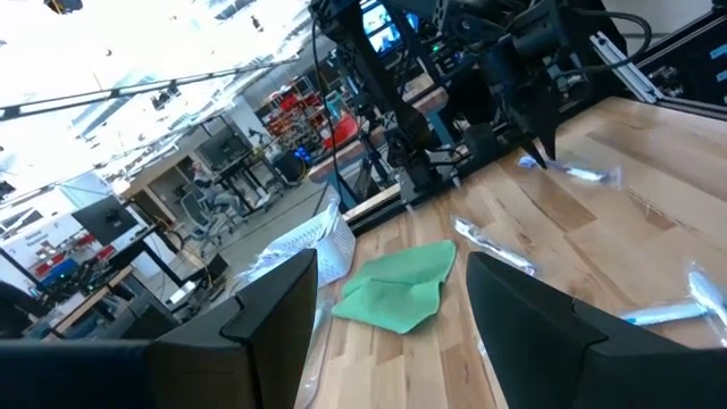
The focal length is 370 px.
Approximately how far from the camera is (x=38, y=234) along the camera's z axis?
12.108 feet

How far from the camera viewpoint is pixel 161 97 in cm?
486.3

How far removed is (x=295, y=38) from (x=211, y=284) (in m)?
3.525

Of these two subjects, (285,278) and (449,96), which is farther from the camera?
(449,96)

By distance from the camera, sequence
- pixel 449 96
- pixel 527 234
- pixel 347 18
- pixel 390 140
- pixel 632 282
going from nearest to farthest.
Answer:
1. pixel 632 282
2. pixel 527 234
3. pixel 347 18
4. pixel 390 140
5. pixel 449 96

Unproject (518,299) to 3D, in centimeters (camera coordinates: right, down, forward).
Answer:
(3.2, 1.9, 7.6)

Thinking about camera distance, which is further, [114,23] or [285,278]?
[114,23]

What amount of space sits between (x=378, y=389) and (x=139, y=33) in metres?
4.703

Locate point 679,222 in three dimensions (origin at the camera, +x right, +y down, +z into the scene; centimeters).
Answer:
(30.5, 1.4, 35.2)

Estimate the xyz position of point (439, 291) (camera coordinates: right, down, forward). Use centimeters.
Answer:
(9.5, 10.9, 47.6)

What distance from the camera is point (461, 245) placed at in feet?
1.770

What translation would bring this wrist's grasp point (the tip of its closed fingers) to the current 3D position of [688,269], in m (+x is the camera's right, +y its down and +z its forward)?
(0.265, 0.034, 0.199)

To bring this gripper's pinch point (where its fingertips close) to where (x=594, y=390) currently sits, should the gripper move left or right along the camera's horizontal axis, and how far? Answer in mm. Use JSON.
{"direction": "right", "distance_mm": 25}

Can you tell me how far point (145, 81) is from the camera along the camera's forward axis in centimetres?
447.9

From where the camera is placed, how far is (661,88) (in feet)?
2.085

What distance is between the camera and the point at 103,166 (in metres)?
4.632

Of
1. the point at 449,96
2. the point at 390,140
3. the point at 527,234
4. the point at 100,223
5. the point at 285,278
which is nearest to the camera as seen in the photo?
the point at 285,278

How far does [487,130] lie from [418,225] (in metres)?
0.225

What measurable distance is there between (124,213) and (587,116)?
411.8 cm

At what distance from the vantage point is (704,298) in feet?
0.877

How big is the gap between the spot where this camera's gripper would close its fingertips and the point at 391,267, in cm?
48.4

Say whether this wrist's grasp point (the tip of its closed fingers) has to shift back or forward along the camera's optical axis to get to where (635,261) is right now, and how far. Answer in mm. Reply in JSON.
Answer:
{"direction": "forward", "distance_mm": 236}

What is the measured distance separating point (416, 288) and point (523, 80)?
0.322m

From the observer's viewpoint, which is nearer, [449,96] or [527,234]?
[527,234]

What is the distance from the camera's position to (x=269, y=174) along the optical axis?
218.14 inches

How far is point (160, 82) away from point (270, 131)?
1.505 m

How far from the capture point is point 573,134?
61.6 centimetres
